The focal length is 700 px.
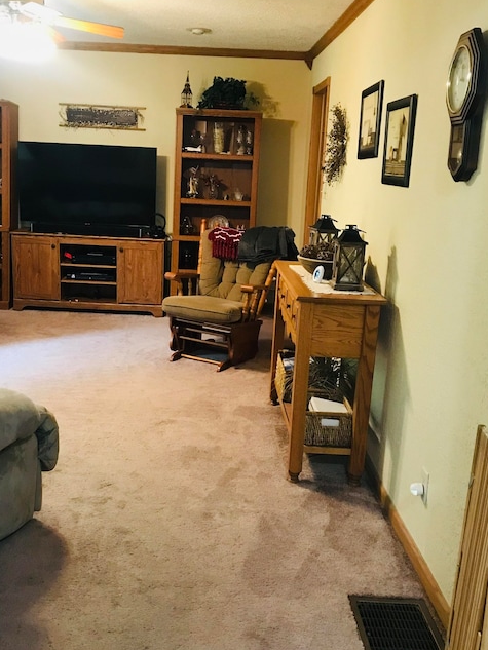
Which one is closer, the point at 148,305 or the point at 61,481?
the point at 61,481

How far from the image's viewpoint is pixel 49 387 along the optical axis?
4357 millimetres

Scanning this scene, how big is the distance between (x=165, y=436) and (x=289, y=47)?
4.13 m

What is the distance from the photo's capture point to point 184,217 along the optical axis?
6.73 metres

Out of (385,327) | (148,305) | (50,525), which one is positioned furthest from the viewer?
(148,305)

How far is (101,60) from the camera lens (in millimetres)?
6585

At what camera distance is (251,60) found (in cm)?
659

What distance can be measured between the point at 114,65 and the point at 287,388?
427cm

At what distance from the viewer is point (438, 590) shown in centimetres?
235

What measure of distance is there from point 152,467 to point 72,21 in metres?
2.85

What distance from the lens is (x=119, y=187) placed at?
6.62 metres

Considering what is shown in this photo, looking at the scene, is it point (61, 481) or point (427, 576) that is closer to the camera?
point (427, 576)

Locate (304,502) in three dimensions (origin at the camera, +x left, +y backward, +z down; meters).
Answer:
(-0.27, -3.06, 0.78)

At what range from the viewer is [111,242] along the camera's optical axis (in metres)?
6.46

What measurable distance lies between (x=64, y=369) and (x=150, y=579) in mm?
2573

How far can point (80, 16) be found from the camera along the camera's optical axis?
17.7ft

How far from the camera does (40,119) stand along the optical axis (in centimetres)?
672

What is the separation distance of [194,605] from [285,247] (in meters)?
3.40

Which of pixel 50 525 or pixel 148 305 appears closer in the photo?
pixel 50 525

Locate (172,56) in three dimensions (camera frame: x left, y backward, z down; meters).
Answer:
(0.68, -6.58, -2.54)

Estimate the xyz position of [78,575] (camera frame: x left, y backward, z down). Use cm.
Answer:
(58, -241, 88)

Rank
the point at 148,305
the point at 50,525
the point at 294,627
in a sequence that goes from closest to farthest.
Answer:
the point at 294,627
the point at 50,525
the point at 148,305

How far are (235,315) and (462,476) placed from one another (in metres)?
2.87
